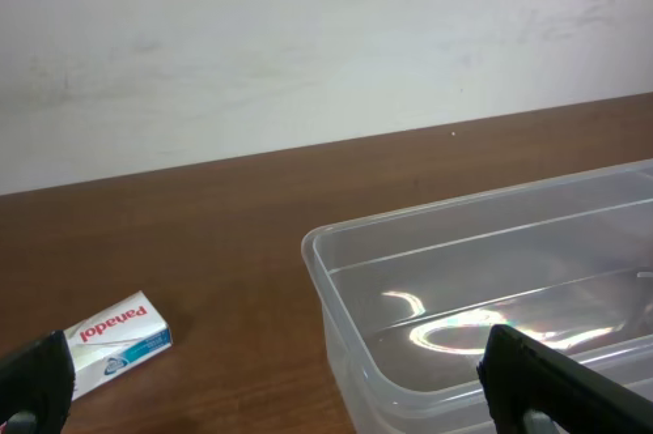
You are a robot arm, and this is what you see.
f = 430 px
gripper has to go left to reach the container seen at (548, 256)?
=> No.
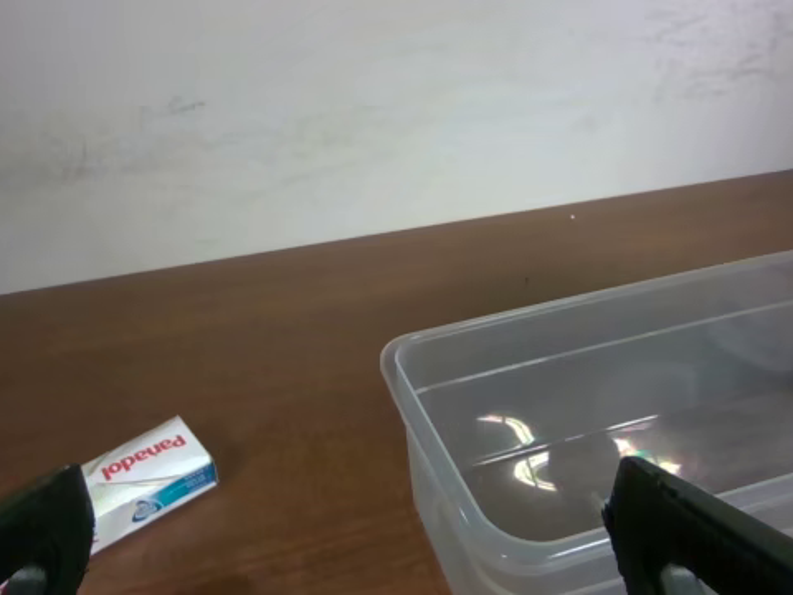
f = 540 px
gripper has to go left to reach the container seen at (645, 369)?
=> No.
